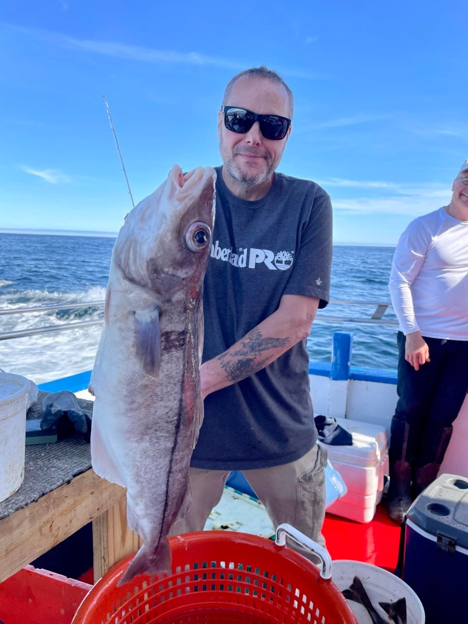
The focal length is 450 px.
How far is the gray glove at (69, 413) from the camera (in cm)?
184.4
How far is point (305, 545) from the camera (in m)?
1.635
